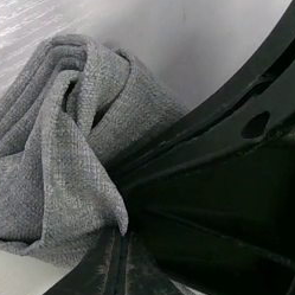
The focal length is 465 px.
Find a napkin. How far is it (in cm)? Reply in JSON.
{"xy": [56, 150], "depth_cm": 13.5}
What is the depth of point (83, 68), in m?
0.147
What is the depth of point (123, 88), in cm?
15.1
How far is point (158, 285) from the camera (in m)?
0.095
